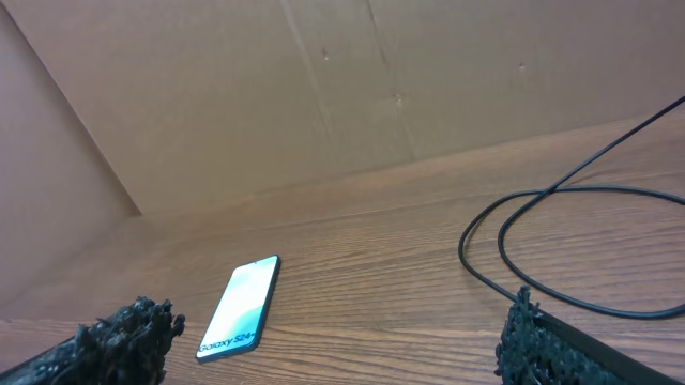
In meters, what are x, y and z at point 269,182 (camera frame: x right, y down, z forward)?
(-0.159, -0.019, 0.790)

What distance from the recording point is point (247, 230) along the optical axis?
2.112 ft

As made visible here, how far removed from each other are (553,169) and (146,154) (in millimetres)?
891

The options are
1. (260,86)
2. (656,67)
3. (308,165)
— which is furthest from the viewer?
(308,165)

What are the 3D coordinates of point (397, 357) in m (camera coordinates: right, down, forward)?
(0.050, 0.143, 0.296)

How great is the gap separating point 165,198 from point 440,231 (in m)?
0.794

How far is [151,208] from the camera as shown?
0.987 m

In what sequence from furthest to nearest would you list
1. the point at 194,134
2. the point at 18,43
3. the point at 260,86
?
the point at 18,43
the point at 194,134
the point at 260,86

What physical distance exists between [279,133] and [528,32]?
1.519 feet

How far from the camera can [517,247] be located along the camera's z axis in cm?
35.6

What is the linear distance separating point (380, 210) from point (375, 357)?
254 millimetres

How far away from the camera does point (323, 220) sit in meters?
0.563

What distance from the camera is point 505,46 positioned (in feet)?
1.662

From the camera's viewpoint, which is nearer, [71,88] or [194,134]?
[194,134]

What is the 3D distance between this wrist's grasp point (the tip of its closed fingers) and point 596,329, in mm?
257

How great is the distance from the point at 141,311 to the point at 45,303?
84.2 cm

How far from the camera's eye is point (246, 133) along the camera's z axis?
0.743 meters

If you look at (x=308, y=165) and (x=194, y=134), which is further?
(x=194, y=134)

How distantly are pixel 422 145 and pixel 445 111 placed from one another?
73 mm

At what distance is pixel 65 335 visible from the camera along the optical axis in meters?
0.546

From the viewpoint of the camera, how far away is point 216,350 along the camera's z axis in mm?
376

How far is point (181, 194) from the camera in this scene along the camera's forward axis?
913mm

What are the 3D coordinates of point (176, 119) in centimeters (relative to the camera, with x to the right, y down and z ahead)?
(-37.4, -16.4, 79.2)

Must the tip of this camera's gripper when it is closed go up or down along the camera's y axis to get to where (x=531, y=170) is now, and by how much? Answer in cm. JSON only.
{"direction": "up", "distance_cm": 6.3}

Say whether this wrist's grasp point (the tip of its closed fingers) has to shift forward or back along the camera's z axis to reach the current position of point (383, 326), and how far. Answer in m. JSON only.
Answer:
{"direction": "forward", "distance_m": 0.236}

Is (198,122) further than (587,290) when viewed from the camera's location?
Yes

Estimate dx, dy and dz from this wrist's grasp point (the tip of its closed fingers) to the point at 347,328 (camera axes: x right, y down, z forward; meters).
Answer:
(0.008, 0.102, 0.249)
